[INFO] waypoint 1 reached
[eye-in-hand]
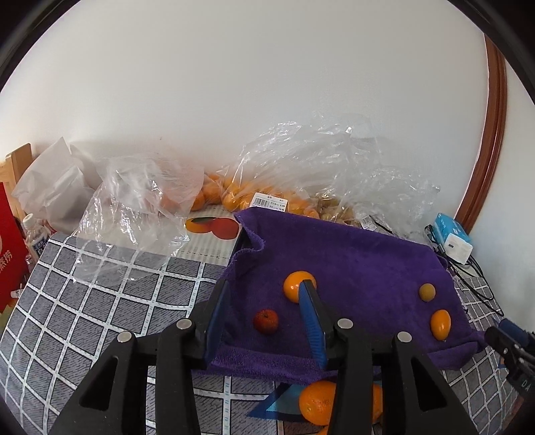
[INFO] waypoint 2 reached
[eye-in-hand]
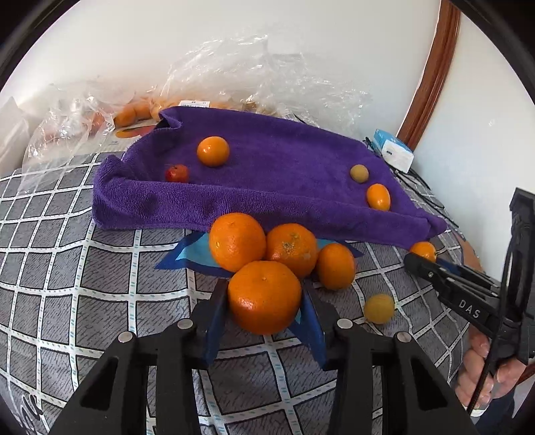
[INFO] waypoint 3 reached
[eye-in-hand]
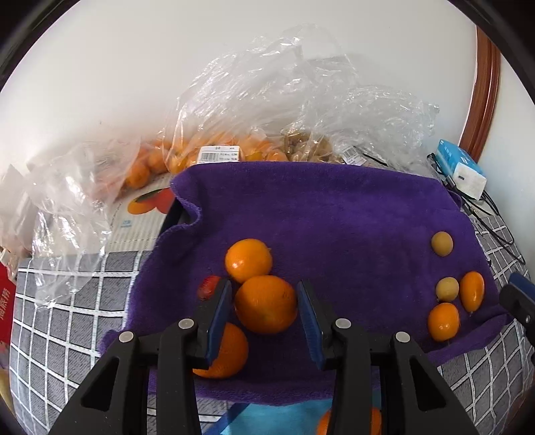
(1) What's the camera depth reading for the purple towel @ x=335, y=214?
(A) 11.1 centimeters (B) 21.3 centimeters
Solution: (B) 21.3 centimeters
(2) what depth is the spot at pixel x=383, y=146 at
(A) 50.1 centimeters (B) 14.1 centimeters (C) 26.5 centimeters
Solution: (C) 26.5 centimeters
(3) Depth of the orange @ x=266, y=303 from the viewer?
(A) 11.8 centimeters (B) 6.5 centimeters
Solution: (A) 11.8 centimeters
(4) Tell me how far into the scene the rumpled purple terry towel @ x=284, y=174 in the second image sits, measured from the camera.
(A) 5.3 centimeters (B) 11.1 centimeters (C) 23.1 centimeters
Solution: (C) 23.1 centimeters
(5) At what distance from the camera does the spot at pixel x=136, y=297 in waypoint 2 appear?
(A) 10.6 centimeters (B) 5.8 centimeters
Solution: (A) 10.6 centimeters
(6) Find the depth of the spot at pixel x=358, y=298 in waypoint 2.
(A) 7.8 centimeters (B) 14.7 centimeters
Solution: (B) 14.7 centimeters
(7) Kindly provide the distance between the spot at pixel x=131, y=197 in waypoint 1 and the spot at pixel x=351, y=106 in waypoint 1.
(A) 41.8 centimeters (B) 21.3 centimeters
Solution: (A) 41.8 centimeters
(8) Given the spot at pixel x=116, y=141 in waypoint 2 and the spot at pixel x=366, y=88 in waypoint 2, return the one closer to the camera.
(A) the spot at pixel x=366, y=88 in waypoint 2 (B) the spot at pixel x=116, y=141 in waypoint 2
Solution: (B) the spot at pixel x=116, y=141 in waypoint 2
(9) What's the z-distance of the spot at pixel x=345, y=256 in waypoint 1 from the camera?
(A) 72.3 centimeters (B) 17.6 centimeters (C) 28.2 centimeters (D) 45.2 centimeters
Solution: (C) 28.2 centimeters
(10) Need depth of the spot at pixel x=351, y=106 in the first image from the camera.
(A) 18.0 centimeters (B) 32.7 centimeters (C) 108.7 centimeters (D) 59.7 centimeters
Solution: (B) 32.7 centimeters
